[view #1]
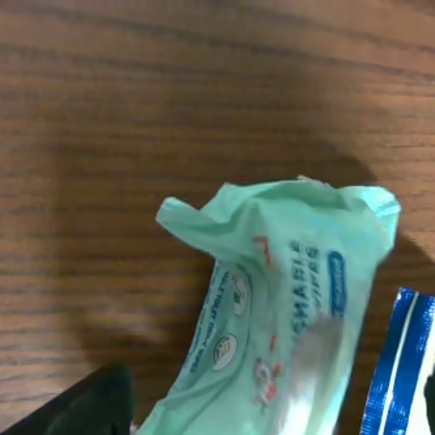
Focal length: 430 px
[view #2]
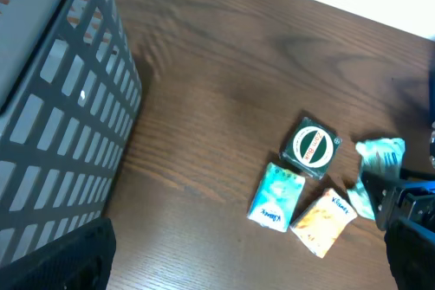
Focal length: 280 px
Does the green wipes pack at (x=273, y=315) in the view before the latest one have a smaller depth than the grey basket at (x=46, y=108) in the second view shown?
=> yep
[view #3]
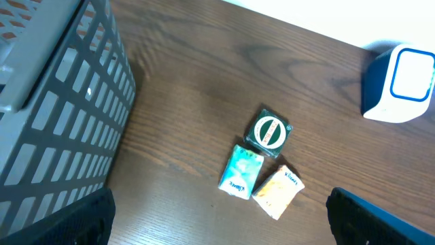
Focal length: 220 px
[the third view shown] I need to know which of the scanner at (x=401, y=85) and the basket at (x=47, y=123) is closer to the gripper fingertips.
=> the basket
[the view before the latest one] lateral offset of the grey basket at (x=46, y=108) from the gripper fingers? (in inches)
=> left by 4.5 inches
